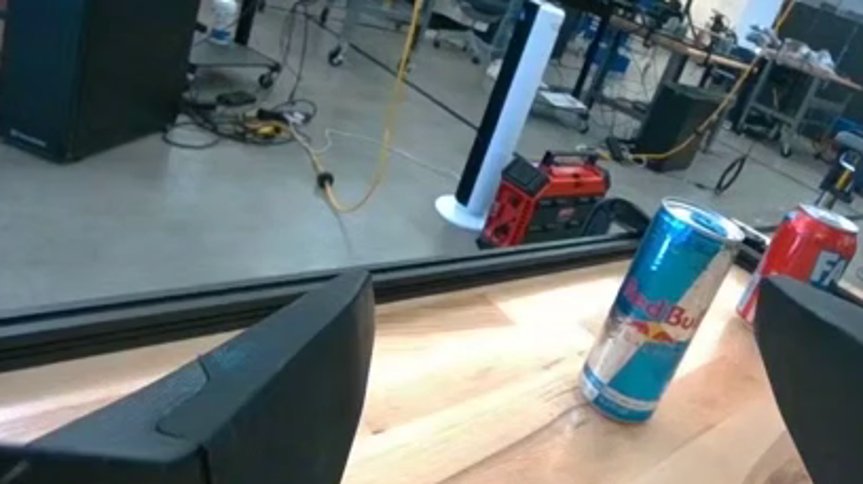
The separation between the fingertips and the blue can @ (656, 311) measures 0.30 m.
